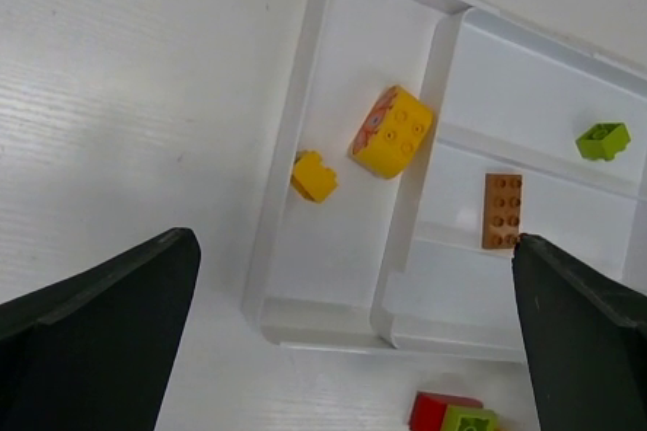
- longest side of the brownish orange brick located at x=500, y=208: 6 centimeters
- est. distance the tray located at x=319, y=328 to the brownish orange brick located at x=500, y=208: 18 centimeters
